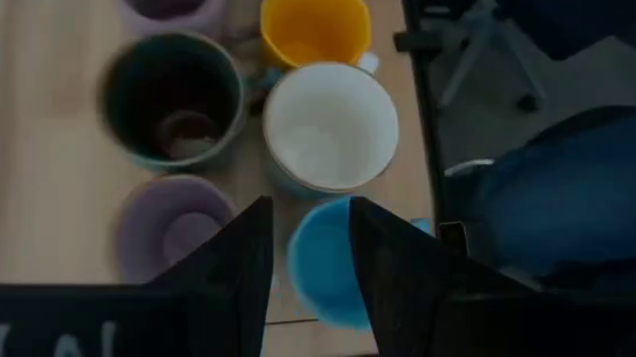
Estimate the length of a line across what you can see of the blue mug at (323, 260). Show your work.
Real size ≈ 7.6 cm
Edges: (315, 207), (333, 325)
Size in the image = √((333 - 315)² + (325 - 207)²) = 119 px
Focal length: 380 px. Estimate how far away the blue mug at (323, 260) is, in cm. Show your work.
Distance from the camera = focal length · real size / size in the image = 380 · 7.6 / 119 = 24.3 cm
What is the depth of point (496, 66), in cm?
133.2
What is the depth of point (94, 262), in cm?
35.8
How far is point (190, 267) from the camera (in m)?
0.066
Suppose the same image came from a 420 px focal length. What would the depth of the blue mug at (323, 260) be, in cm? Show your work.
Distance from the camera = focal length · real size / size in the image = 420 · 7.6 / 119 = 26.8 cm
